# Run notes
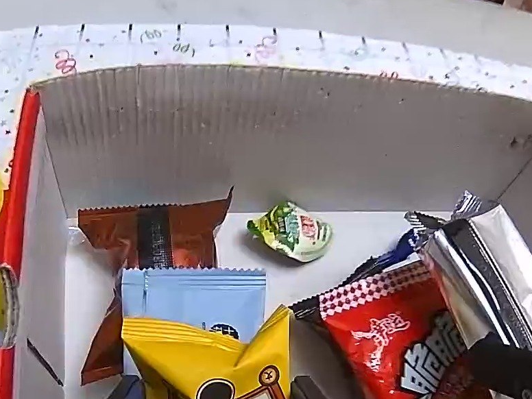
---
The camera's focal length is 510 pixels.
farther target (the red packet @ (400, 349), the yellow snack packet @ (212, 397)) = red packet
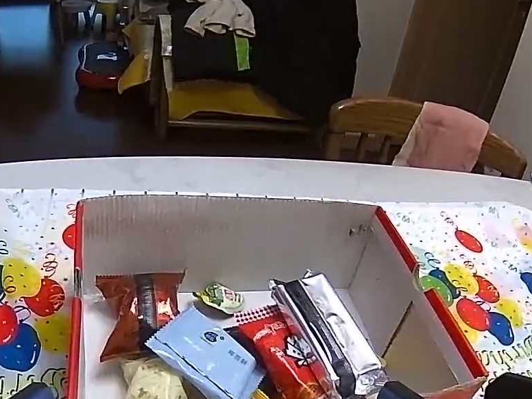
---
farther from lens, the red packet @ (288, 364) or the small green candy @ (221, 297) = small green candy
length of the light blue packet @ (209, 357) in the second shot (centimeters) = 8.4
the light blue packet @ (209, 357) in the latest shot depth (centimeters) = 38.1
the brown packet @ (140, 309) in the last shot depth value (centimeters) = 40.3
